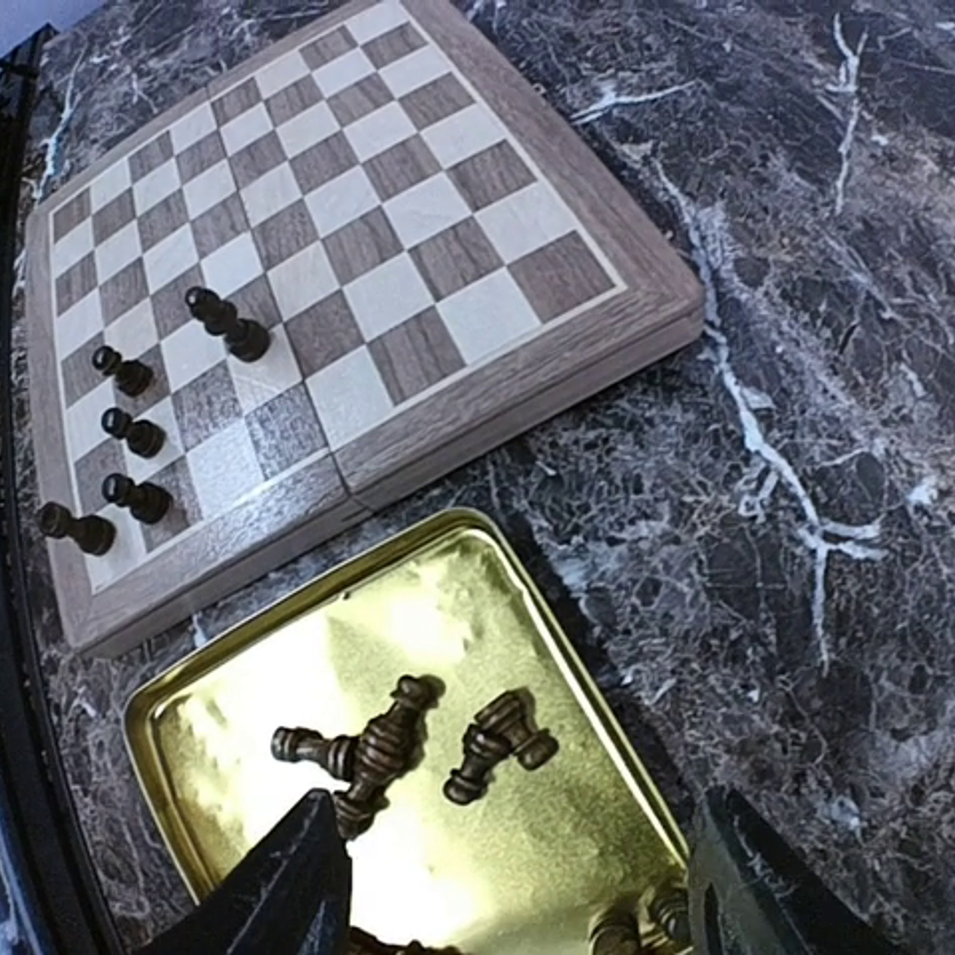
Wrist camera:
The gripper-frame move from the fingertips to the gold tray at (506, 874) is 0.4 centimeters left, 12.4 centimeters down and 6.7 centimeters forward.
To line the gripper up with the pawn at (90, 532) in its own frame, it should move 17.1 centimeters left and 3.3 centimeters down.
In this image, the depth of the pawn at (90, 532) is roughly 23.6 centimeters.
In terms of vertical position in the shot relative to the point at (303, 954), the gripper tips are further up.
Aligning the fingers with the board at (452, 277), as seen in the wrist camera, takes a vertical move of 4.9 centimeters up.
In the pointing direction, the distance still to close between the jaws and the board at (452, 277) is 19.5 centimeters.
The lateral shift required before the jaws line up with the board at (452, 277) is 2.5 centimeters left.
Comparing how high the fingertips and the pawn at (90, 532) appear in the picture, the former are lower.
